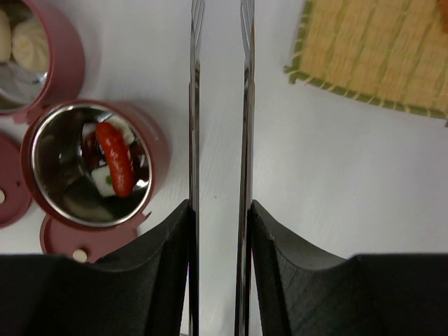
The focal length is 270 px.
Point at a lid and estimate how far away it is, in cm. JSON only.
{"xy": [15, 194], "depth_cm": 39.0}
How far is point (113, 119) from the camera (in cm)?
33.0
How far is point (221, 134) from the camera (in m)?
0.364
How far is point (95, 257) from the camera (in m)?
0.411
